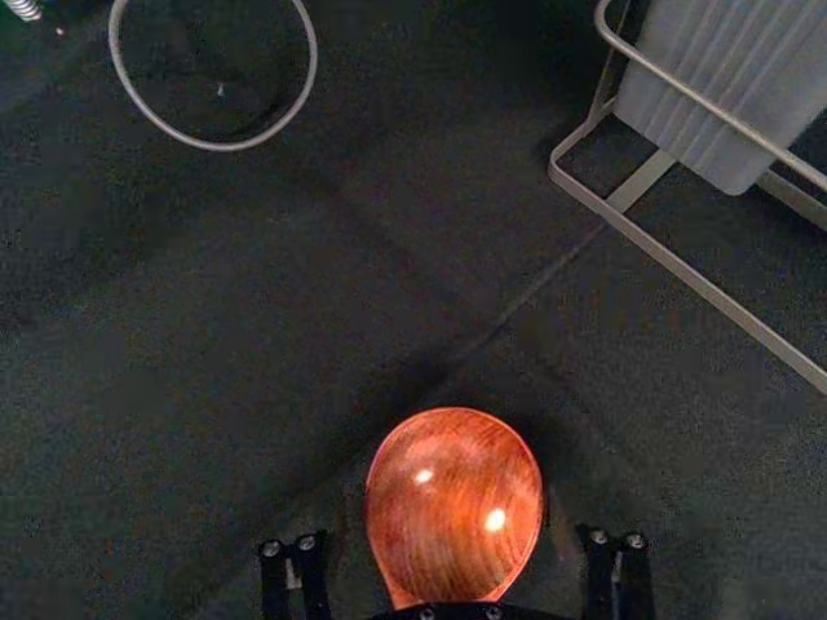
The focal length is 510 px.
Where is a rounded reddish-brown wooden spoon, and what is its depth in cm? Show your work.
Position in the image: (452, 508)
Opposite edges: (364, 514), (545, 497)
Size in the image = sqrt((545 - 364)^2 + (514 - 497)^2) = 182 px
Actual size ≈ 6.2 cm
Distance = focal length * actual size / size in the image = 510 * 6.2 / 182 = 17.4 cm
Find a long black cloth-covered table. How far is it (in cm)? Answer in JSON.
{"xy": [324, 350], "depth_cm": 22.2}
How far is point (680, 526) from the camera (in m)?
0.189
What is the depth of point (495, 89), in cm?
25.9
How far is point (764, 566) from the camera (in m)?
0.183
